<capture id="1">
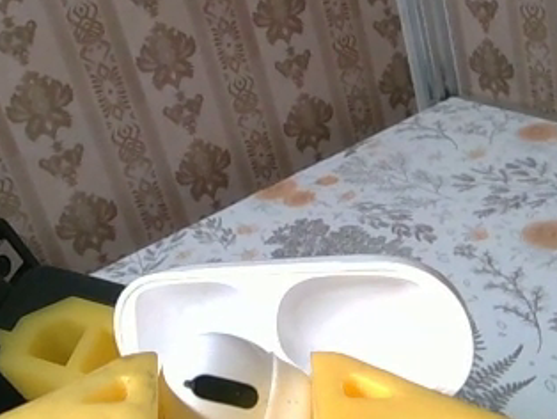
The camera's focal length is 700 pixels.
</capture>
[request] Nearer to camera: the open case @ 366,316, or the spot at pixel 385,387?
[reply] The spot at pixel 385,387 is in front.
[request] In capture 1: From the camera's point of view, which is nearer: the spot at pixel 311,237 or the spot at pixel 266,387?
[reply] It looks like the spot at pixel 266,387 is nearer.
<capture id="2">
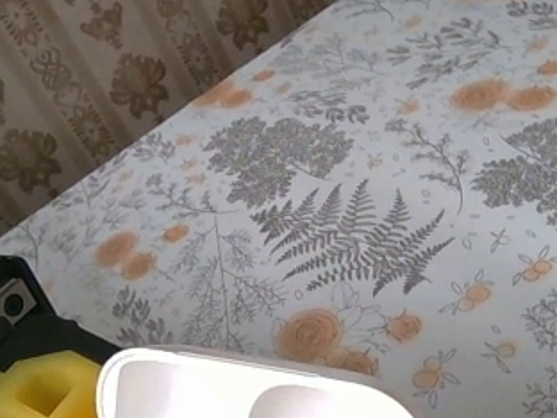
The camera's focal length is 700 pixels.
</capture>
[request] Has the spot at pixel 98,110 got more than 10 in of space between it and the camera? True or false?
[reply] True
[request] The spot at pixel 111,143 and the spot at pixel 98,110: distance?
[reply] 1.6 in or so.
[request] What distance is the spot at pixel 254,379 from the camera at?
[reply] Depth: 4.1 in.
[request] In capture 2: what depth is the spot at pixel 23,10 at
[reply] That's 26.5 in.
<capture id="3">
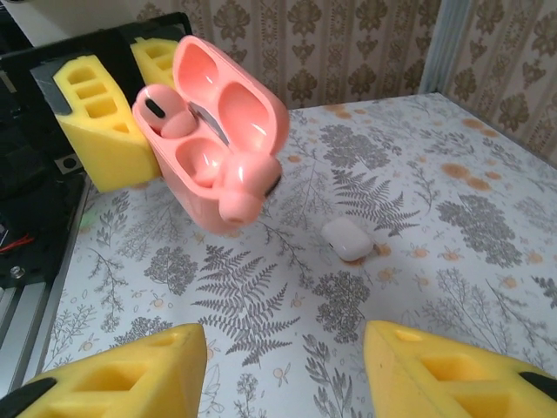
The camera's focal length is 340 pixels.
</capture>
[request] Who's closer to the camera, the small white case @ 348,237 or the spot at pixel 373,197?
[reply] I'd say the small white case @ 348,237.
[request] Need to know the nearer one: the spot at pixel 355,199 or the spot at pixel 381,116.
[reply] The spot at pixel 355,199 is closer.
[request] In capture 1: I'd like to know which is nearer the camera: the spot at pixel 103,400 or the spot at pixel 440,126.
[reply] It's the spot at pixel 103,400.
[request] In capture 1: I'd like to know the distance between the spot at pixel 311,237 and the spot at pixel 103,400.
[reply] Approximately 21.9 in.
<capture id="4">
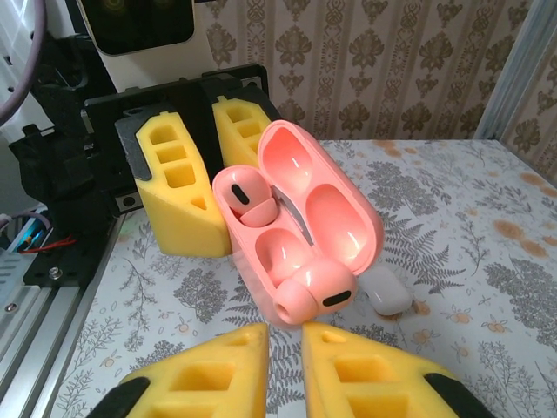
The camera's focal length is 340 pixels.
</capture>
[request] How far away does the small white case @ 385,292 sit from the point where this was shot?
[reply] The depth is 14.5 in.
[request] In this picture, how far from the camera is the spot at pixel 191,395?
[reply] It's about 2.3 in away.
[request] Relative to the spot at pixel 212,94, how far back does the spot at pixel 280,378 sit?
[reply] Around 6.2 in, I think.
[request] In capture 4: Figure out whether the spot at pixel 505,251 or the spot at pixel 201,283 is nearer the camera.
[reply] The spot at pixel 201,283 is the nearer one.
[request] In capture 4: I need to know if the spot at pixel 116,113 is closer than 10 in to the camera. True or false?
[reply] True
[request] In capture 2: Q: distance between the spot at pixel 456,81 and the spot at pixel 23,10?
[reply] That's roughly 16.1 in.
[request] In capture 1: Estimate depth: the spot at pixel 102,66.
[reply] The camera is 27.2 in from the spot at pixel 102,66.
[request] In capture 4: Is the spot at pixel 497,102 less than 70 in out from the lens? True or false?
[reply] True
